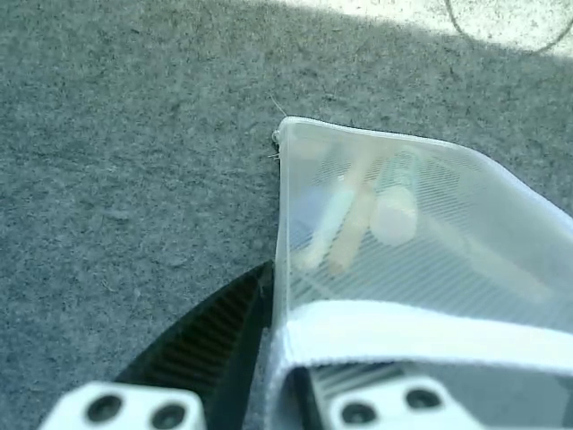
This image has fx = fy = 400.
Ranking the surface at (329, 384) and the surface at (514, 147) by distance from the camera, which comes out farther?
the surface at (514, 147)

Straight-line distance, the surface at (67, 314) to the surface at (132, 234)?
3 in

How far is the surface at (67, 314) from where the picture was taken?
11 in

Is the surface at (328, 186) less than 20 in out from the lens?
yes

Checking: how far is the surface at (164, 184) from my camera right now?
11 in

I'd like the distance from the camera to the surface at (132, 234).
11 in

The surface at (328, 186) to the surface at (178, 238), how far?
4 in

